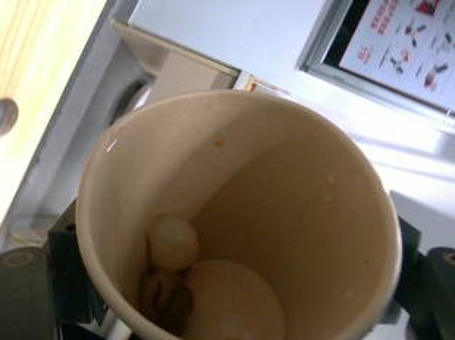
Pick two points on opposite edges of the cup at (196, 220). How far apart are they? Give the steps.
Actual size: about 6.9 cm
Edge pixels: (77, 220), (395, 220)
Size in the image = 395 - 77 = 318 px
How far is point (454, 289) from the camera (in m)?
0.06
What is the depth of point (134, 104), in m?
2.07
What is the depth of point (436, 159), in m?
1.36
